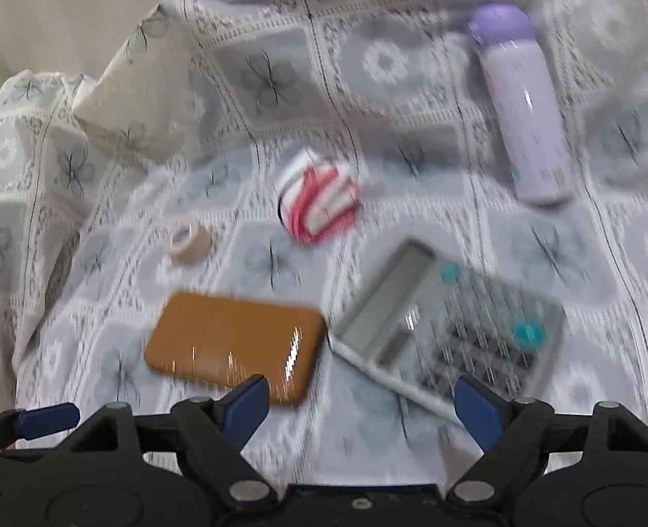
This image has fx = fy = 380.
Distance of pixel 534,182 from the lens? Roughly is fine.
0.31 m

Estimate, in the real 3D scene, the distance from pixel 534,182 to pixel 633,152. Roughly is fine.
0.12 m

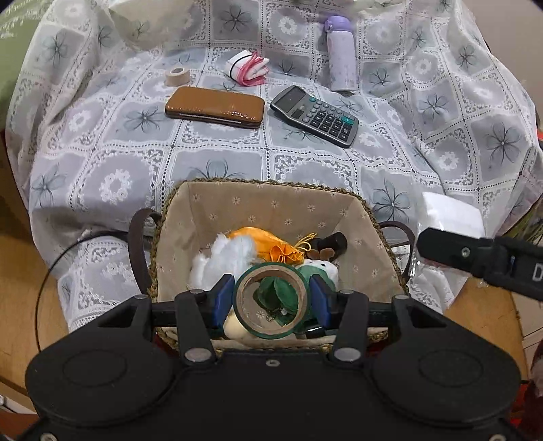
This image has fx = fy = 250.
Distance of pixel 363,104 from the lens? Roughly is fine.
0.49 m

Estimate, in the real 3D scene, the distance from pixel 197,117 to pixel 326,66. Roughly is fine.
0.37 m

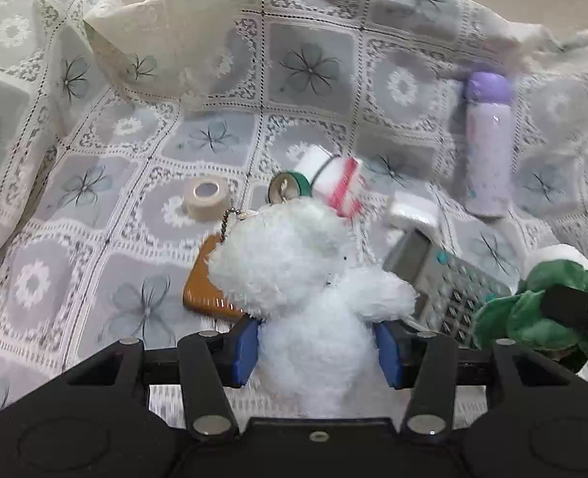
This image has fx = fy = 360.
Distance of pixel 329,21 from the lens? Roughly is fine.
0.37 m

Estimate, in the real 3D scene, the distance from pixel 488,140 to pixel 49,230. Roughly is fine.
0.52 m

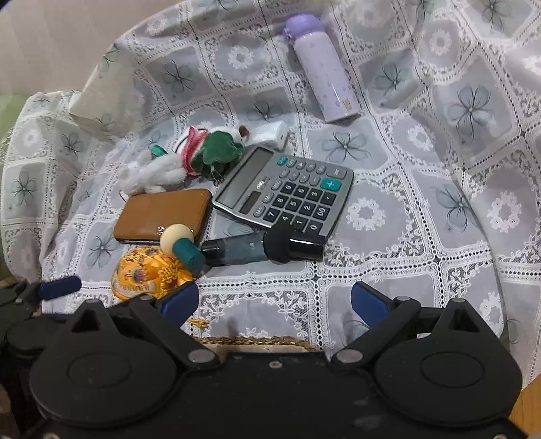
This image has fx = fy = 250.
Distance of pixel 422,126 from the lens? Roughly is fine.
0.32 m

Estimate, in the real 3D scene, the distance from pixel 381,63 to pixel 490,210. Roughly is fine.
0.29 m

